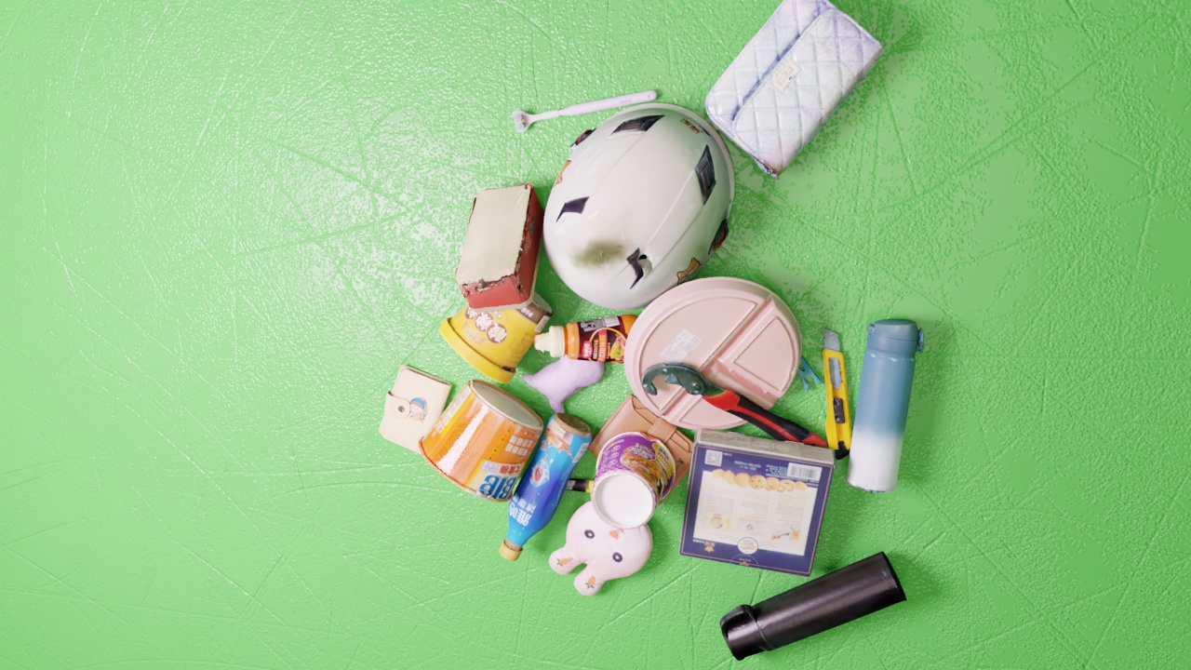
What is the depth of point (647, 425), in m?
1.160
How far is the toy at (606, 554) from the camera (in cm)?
120.8
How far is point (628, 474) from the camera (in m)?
1.075
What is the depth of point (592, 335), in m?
1.087
